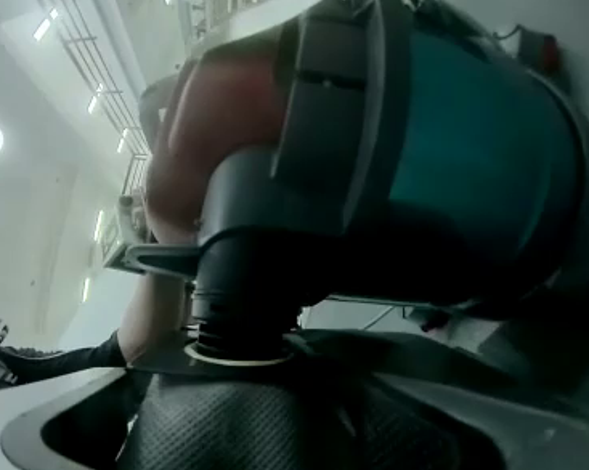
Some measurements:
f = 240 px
If I drew a straight line from the black round inlet seen at (241, 283) to the spot at (79, 344), how long would it be? 16.6 ft
